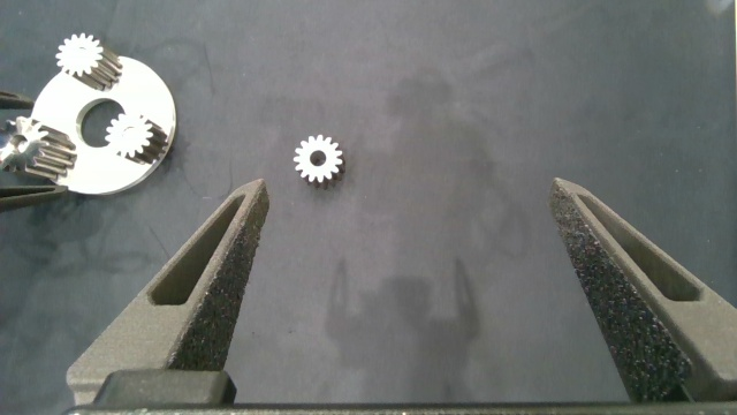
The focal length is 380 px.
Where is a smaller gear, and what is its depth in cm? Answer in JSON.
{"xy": [320, 163], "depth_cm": 33.3}
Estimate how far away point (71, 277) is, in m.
0.336
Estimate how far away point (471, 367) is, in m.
0.311
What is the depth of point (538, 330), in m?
0.314
